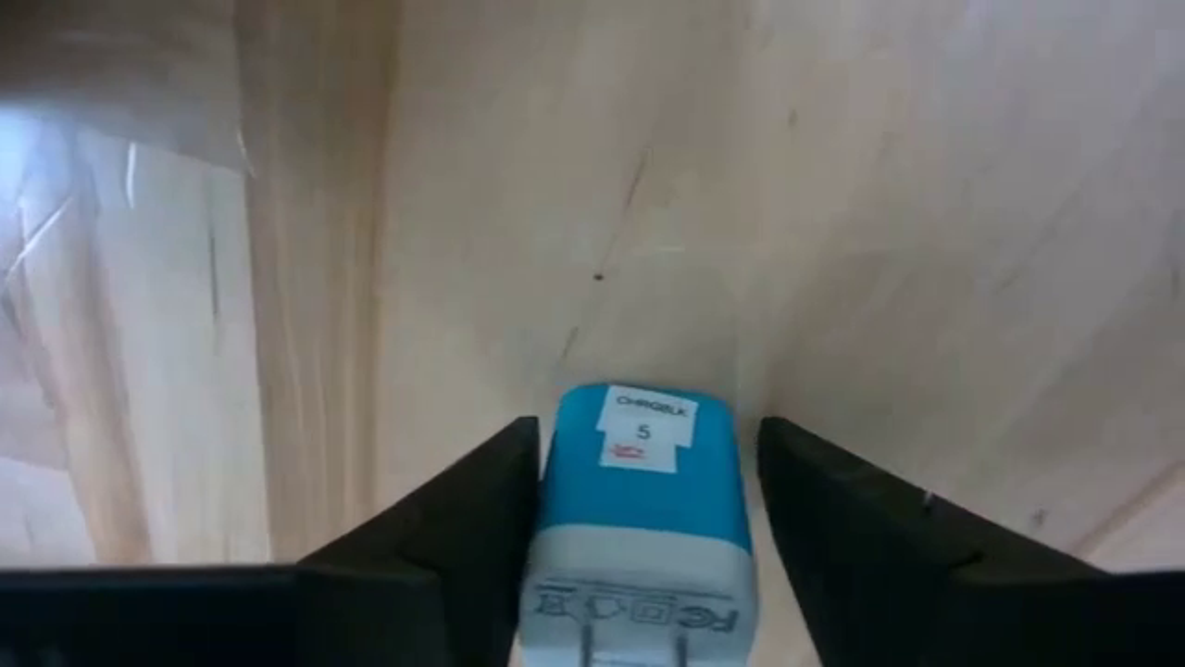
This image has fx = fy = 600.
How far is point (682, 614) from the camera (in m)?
0.075
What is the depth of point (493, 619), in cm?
7.5
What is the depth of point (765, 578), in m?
0.131
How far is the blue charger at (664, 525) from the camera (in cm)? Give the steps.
Actual span ≈ 2.9 cm
Edges: (537, 525), (747, 525)
Span in pixels = 747 - 537 = 210 px
Distance from the camera = focal length * actual span / span in pixels = 600 * 2.9 / 210 = 8.3 cm
